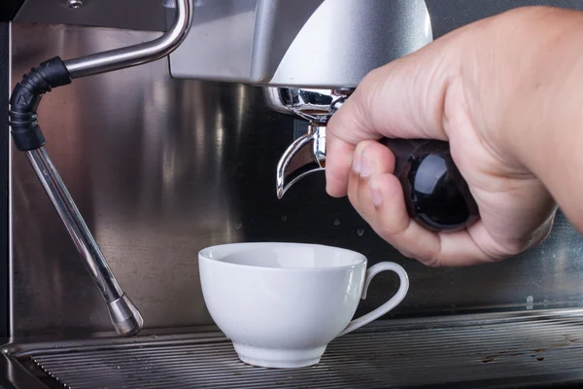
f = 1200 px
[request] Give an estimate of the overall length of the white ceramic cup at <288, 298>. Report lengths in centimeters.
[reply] 11.1 cm
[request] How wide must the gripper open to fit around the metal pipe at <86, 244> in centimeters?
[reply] 1.0 cm
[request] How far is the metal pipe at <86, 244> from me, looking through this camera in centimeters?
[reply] 65.7 cm
